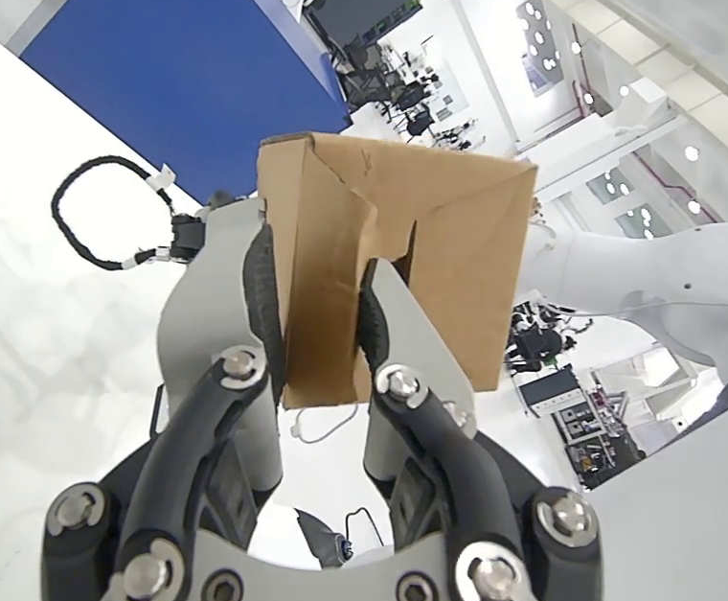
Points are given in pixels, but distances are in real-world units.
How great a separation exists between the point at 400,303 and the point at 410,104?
19.666ft

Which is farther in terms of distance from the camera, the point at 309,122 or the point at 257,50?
the point at 309,122

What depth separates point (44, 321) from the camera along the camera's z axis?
1.102 feet

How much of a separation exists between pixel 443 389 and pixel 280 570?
0.151ft

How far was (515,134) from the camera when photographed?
6.595m

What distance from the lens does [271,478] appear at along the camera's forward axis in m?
0.097

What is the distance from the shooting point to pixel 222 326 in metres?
0.096

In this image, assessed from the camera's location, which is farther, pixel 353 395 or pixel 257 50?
pixel 257 50

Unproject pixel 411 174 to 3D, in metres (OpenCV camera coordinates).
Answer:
(0.014, -0.037, 0.134)

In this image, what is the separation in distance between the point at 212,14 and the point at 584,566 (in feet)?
3.472

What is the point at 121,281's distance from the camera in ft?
1.392

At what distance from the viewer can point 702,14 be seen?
15.227 feet

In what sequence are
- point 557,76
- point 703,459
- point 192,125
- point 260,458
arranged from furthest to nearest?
point 557,76 > point 192,125 > point 703,459 > point 260,458

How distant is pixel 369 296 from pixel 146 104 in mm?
1079

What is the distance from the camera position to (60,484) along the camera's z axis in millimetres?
299

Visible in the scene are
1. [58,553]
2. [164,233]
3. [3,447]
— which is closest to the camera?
[58,553]

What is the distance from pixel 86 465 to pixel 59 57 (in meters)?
0.924

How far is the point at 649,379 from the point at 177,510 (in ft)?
24.541

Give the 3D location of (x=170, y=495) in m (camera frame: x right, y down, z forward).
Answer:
(-0.029, 0.029, 0.067)

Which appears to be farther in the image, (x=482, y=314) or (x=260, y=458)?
(x=482, y=314)

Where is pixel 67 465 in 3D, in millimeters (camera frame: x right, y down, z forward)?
(-211, 118, 308)

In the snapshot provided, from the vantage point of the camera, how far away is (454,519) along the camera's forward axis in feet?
0.237

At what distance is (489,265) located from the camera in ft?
0.497
